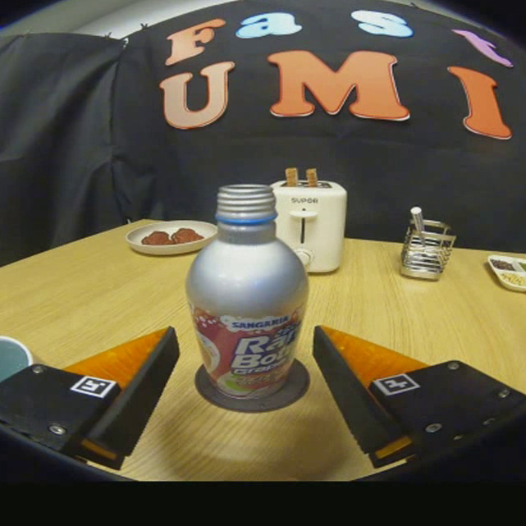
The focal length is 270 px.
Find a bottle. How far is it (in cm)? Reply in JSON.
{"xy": [247, 297], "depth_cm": 12.6}
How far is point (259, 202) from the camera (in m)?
0.128
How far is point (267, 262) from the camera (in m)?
0.133
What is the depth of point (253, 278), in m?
0.128
